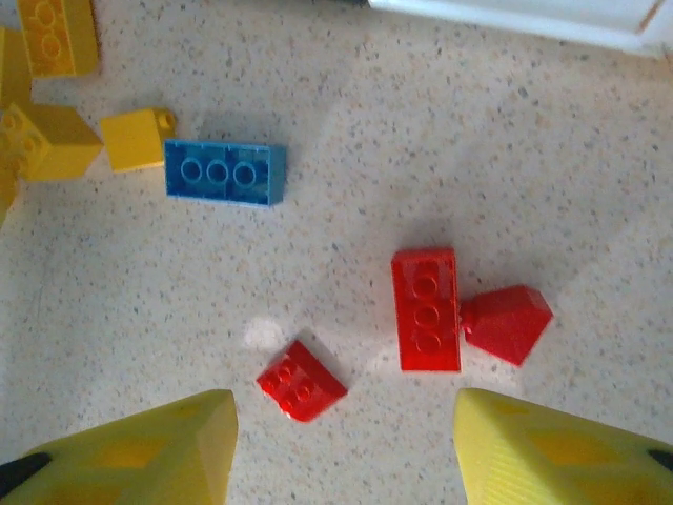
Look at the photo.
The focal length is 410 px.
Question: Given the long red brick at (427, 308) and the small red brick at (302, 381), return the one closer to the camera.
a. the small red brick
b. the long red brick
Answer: b. the long red brick

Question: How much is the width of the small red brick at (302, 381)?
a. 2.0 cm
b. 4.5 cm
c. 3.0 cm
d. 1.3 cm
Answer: b. 4.5 cm

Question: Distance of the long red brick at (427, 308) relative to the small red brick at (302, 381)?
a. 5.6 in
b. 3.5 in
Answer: b. 3.5 in

